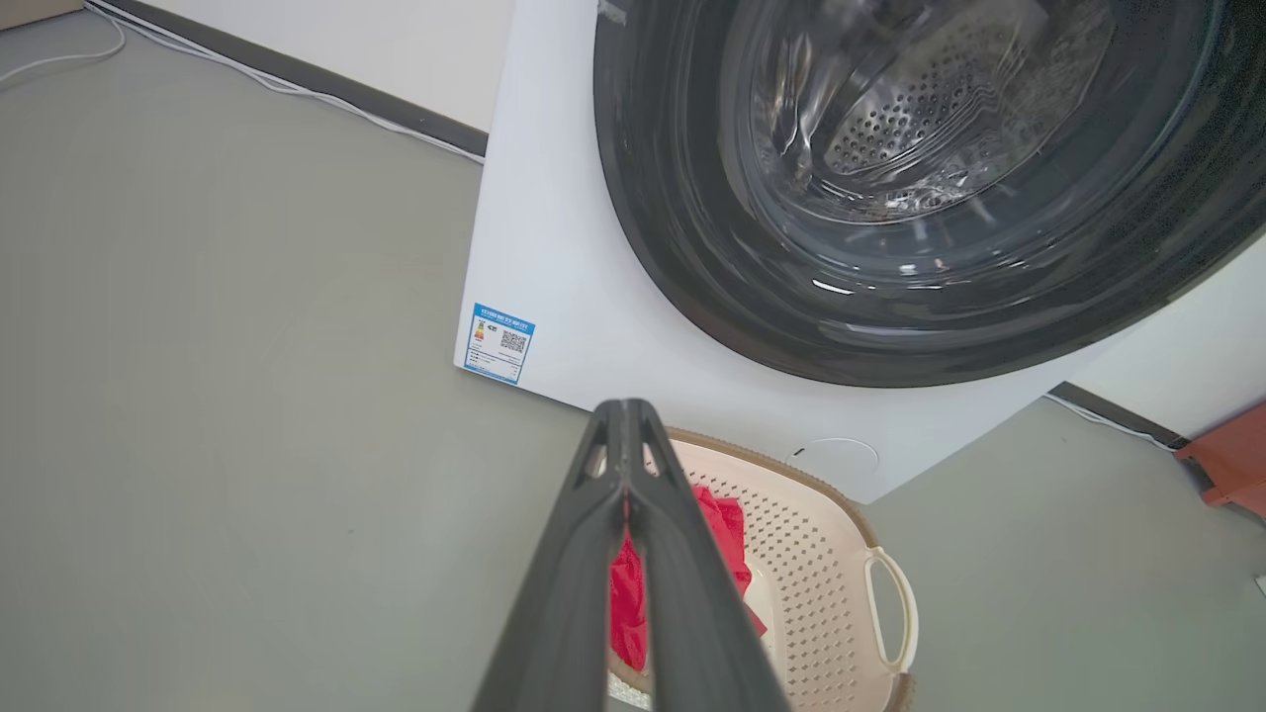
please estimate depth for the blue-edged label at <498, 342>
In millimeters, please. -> around 530 millimeters
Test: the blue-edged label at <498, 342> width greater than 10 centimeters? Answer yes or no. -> no
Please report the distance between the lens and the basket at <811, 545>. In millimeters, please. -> around 509 millimeters
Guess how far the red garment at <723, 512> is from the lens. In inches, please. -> around 20.2 inches
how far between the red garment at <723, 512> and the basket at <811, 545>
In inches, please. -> around 3.9 inches
